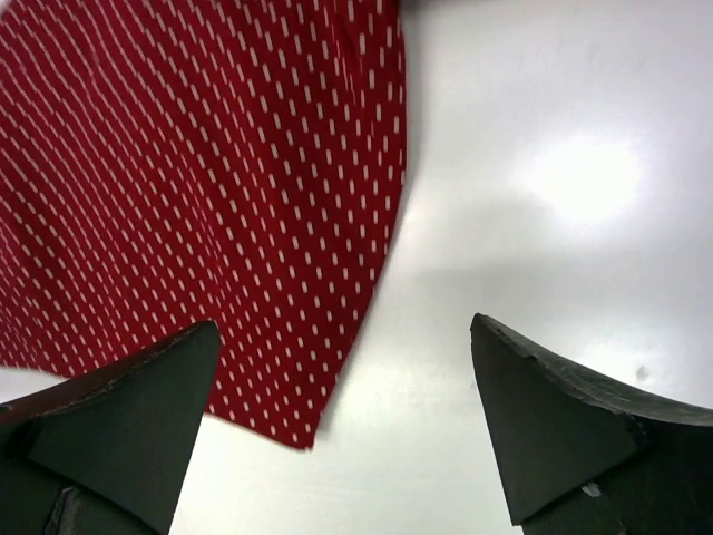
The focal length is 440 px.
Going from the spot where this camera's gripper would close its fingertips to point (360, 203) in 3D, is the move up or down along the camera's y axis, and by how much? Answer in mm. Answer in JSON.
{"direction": "up", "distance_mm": 61}

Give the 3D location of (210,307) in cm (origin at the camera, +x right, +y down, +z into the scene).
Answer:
(-10.8, 2.6, 31.9)

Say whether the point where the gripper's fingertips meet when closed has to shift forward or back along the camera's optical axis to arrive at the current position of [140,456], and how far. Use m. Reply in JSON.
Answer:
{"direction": "back", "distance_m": 0.053}

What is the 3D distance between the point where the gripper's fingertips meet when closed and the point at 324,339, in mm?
150

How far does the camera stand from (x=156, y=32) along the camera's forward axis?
28.5cm

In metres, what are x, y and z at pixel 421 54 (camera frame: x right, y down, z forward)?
(0.038, -0.129, 0.262)

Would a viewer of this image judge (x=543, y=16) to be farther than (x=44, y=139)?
No

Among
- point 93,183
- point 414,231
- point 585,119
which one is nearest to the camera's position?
point 585,119

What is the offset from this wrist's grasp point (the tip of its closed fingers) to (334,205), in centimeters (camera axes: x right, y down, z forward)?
(-1.0, -6.0, 12.8)

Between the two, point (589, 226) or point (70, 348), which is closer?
point (589, 226)

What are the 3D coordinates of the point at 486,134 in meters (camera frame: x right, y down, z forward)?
(0.074, -0.079, 0.254)

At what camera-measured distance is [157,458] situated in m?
0.104

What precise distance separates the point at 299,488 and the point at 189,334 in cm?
25.0

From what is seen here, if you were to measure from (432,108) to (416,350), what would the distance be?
0.493 ft

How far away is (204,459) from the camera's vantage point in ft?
1.182

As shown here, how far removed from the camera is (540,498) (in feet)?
0.305

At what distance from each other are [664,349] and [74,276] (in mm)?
413

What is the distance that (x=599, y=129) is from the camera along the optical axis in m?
0.233

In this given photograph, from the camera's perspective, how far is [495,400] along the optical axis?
4.98 inches

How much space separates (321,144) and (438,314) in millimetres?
128

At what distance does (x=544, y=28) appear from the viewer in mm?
237

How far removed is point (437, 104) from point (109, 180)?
0.242 meters

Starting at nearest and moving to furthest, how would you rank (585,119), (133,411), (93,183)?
(133,411) → (585,119) → (93,183)

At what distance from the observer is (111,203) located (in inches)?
12.85

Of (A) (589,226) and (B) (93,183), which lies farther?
(B) (93,183)

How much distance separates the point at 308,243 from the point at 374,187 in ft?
0.183

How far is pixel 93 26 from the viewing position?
0.299m
